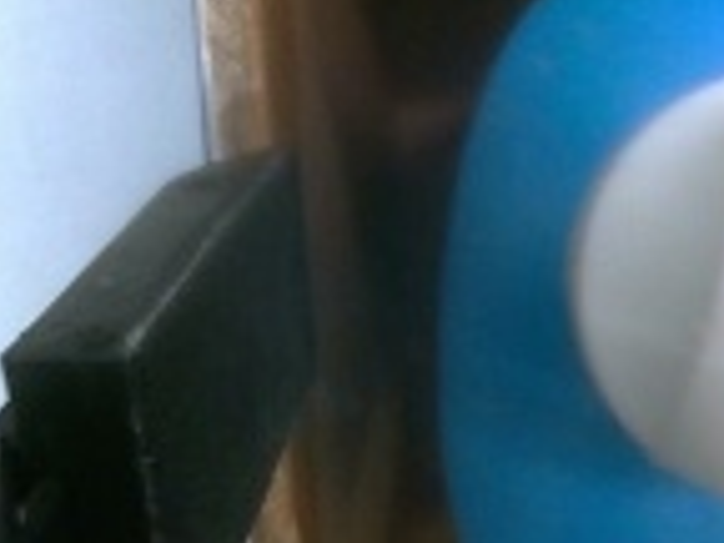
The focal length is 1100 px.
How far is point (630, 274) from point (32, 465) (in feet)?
0.137

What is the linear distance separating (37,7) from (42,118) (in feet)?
0.092

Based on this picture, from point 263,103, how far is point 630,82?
0.032m

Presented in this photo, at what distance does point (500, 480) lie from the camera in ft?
0.368

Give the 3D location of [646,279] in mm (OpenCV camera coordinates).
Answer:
(21, 1, 78)

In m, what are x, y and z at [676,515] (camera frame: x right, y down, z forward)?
(0.030, 0.024, 0.104)

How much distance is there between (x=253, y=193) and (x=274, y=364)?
1.4cm

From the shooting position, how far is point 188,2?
0.284m

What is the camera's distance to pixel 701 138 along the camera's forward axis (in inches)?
2.95

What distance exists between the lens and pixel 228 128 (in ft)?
0.312

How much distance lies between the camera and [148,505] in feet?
0.237

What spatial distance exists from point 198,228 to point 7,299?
0.748 ft

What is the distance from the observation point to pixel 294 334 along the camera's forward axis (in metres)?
0.098

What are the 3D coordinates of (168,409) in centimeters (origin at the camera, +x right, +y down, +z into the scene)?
(-1.2, 0.9, 7.4)

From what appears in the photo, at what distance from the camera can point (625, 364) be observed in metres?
0.080

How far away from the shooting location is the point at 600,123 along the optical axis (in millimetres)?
85

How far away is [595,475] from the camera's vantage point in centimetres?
10.5
